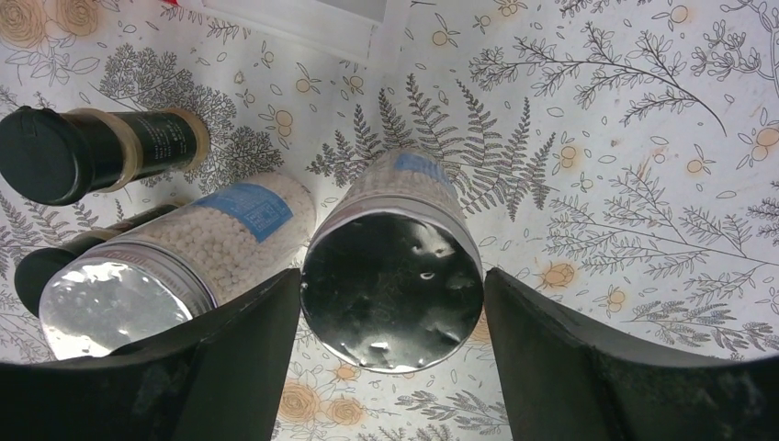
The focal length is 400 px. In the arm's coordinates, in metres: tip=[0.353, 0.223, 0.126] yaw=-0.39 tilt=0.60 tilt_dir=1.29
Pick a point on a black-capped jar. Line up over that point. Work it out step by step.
Black-capped jar: at (73, 153)
Spot straight below the gripper: (391, 273)
Error right in the picture ≈ -0.131 m
Error up in the picture ≈ 0.043 m
Picture right, in the arm's axes = (cos(yaw), sin(yaw)) = (cos(-0.39), sin(-0.39)) = (0.925, -0.380)
Picture up, in the arm's axes = (-sin(yaw), cos(yaw)) = (0.380, 0.925)
Move = error right × picture right + error up × picture up = -0.131 × (0.925, -0.380) + 0.043 × (0.380, 0.925) = (-0.105, 0.090) m
Goal = tip + move = (0.353, 0.223) + (-0.105, 0.090) = (0.248, 0.313) m
Length of the move = √((-0.105)² + 0.090²) = 0.138 m
Lined up before moving (within 0.02 m)? 0.138 ≥ 0.02, so no
